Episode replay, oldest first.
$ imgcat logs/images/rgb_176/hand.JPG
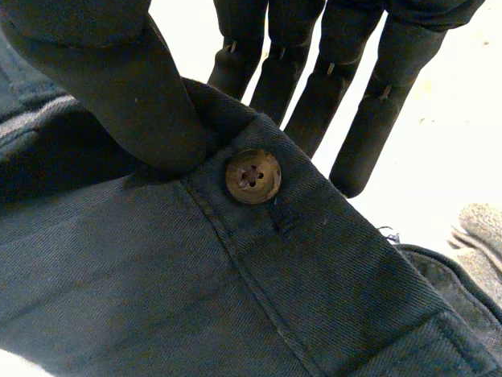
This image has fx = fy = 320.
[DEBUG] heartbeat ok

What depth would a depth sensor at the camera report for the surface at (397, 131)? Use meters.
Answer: 0.598 m
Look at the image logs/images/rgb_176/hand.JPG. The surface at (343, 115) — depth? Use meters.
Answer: 0.615 m
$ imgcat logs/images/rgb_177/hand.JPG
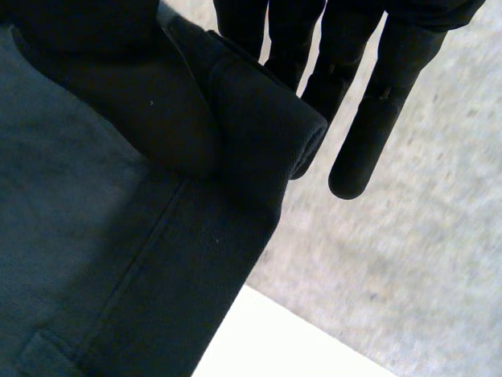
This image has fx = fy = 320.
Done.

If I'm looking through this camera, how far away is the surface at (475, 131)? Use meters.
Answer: 0.495 m
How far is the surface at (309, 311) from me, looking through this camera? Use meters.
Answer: 0.592 m
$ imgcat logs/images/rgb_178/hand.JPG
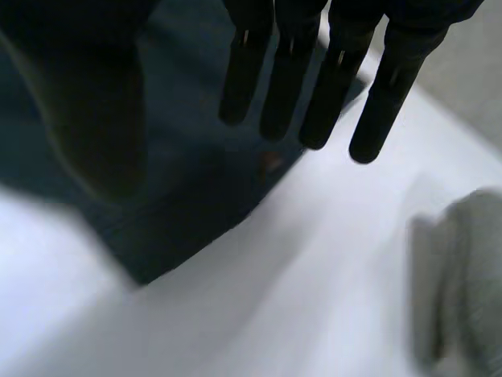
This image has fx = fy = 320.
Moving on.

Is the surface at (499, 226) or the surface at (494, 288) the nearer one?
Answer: the surface at (494, 288)
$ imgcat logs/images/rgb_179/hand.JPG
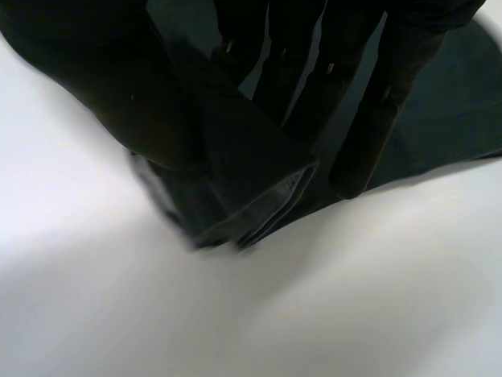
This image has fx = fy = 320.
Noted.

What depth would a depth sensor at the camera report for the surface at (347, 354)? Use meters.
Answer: 0.208 m
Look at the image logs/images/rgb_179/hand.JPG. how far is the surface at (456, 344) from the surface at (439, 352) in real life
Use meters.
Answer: 0.014 m
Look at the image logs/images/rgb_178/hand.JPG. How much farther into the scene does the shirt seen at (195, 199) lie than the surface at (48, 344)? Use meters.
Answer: 0.078 m
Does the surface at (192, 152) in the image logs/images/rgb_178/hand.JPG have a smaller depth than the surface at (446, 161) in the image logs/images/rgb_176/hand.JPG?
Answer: yes
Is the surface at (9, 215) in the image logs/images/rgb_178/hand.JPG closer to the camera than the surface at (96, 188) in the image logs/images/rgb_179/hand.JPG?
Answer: yes
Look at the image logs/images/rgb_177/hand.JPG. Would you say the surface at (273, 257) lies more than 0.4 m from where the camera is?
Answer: yes
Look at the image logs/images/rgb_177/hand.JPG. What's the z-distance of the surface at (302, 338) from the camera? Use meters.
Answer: 0.545 m
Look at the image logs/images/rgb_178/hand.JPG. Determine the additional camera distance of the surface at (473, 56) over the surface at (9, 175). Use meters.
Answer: 0.330 m
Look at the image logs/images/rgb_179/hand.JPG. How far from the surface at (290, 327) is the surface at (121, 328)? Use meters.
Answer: 0.108 m
